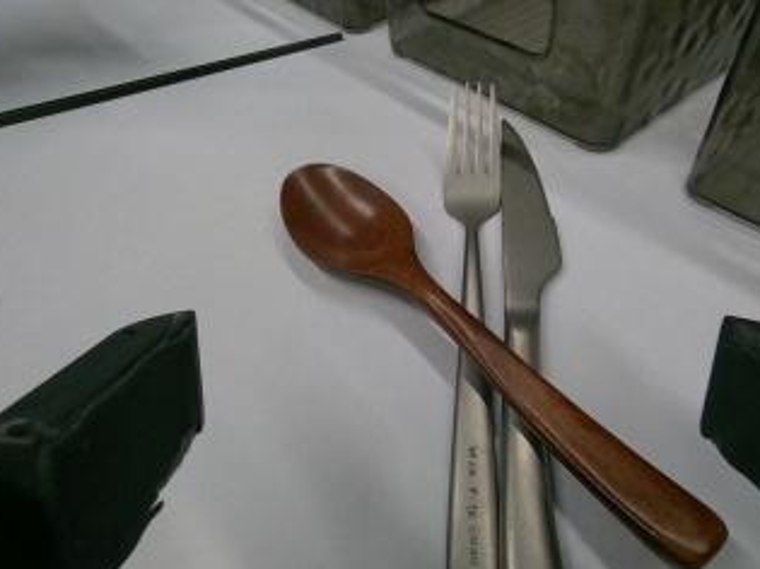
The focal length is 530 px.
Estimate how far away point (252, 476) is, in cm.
14.9
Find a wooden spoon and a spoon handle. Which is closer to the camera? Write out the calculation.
Wooden spoon: pixel (346, 223), depth ~ 18.7 cm
Spoon handle: pixel (662, 512), depth ~ 11.5 cm
Depths: 11.5 < 18.7
Closer: spoon handle
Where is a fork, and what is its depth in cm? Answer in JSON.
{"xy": [474, 128], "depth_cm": 24.4}
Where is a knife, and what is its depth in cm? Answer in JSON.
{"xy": [532, 476], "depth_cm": 13.5}
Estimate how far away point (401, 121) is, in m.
0.256
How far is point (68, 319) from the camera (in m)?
0.195
